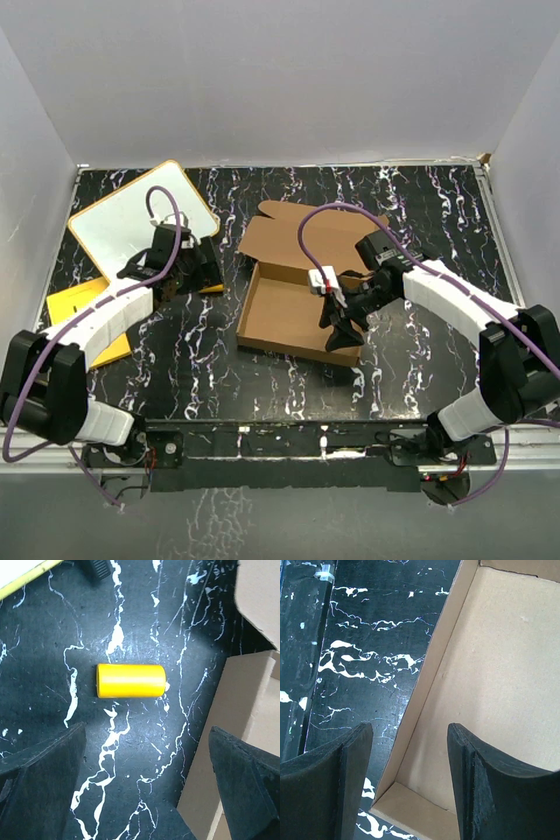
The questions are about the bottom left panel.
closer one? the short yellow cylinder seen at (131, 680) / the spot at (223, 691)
the short yellow cylinder seen at (131, 680)

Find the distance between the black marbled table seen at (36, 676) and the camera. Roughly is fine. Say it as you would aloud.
twenty centimetres

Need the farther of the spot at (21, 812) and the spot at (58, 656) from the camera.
the spot at (58, 656)

